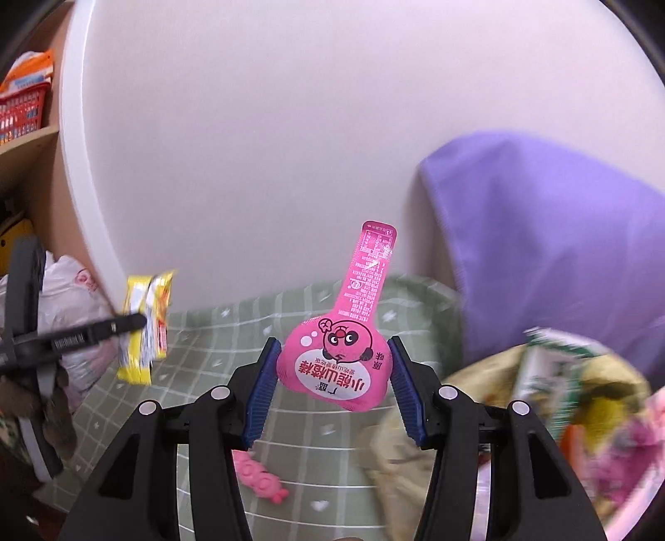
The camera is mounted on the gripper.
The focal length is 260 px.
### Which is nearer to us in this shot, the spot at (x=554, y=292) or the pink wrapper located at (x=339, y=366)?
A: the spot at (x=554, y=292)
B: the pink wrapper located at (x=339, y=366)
B

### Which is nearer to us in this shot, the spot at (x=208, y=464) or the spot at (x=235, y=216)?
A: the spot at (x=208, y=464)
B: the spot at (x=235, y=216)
A

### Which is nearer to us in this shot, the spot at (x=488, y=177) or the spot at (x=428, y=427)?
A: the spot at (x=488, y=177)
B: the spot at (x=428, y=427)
B

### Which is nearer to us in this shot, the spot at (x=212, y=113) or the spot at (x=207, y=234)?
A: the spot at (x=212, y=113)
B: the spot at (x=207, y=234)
A

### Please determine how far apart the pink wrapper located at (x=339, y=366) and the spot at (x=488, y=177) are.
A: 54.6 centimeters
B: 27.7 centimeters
B

